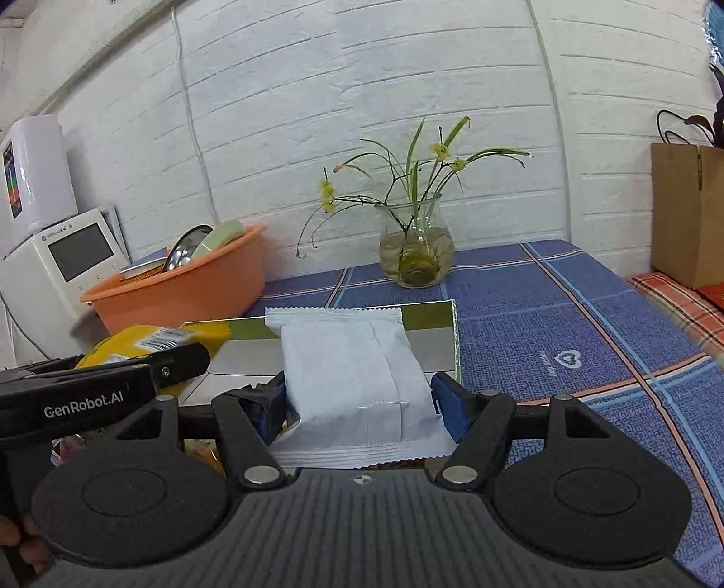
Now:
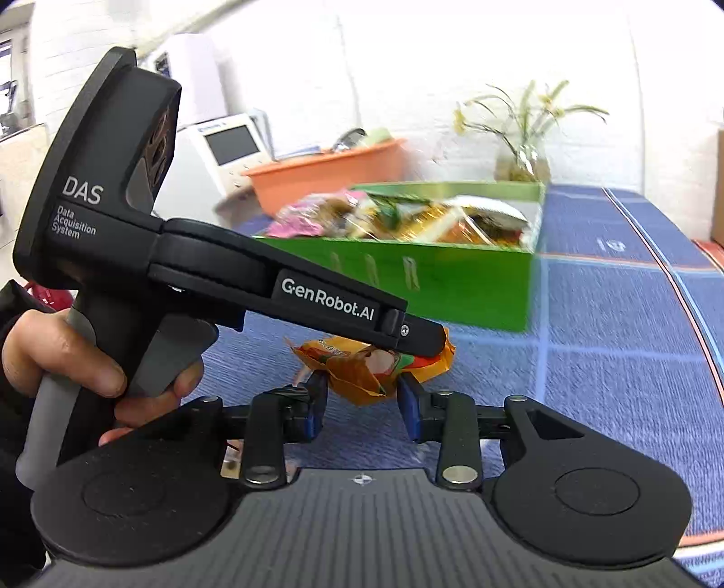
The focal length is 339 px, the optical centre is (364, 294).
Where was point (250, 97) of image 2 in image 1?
[101, 186]
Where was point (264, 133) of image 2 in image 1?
[116, 230]
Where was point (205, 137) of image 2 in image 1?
[49, 247]
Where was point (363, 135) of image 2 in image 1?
[208, 232]
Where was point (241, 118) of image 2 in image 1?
[92, 215]
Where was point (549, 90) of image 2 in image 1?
[444, 135]
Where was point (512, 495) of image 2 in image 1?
on the gripper
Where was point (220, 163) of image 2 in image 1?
[68, 278]
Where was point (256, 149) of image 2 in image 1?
[109, 253]
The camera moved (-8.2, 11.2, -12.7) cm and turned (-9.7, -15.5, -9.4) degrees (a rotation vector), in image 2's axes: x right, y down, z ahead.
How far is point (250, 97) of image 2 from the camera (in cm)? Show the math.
In image 1: (101, 186)
Lens distortion: too large to triangulate
Depth ≈ 84.1 cm
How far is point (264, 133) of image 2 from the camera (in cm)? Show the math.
In image 1: (116, 230)
Lens distortion: too large to triangulate
Depth ≈ 87.5 cm
